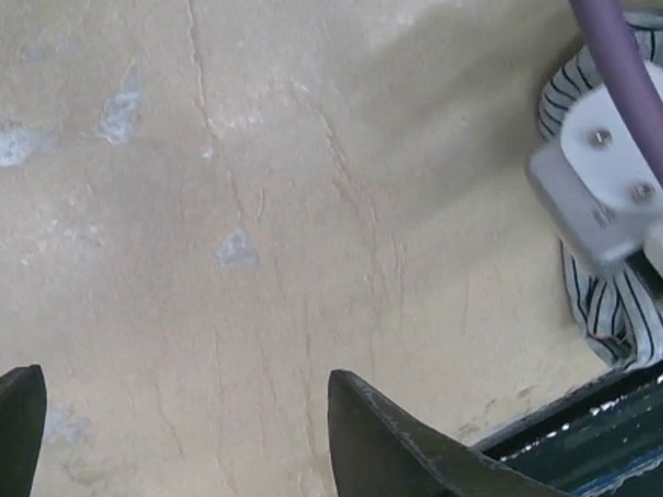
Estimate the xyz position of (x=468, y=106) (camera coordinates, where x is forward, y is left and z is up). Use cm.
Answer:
(26.4, -5.1, 5.4)

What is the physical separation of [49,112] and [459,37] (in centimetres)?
14.8

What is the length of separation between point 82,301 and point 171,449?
0.299 feet

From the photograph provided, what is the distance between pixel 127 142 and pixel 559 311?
22.6 centimetres

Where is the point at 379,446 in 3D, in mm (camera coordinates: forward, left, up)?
(101, -7, -30)

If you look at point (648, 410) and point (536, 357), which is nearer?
point (536, 357)

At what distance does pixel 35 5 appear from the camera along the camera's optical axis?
0.615 ft

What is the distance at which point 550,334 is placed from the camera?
344 millimetres

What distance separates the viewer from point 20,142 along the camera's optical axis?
0.203 meters

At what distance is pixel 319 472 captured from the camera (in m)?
0.333

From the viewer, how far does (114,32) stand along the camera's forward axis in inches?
7.88

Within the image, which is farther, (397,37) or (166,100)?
(397,37)

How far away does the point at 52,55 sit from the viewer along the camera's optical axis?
196 mm

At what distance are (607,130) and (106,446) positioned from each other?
226mm

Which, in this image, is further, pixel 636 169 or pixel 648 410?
pixel 648 410

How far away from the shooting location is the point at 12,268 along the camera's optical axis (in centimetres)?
22.1

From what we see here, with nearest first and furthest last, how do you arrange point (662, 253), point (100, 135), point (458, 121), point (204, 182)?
point (662, 253)
point (100, 135)
point (204, 182)
point (458, 121)

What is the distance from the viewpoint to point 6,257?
218mm

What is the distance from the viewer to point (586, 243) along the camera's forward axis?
19.6cm

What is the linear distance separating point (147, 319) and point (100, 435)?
63 millimetres

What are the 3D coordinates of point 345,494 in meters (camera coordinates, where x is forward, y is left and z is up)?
(0.126, -0.002, -0.047)

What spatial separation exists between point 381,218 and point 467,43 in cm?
7.2

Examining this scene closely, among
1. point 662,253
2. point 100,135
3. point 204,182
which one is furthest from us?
point 204,182
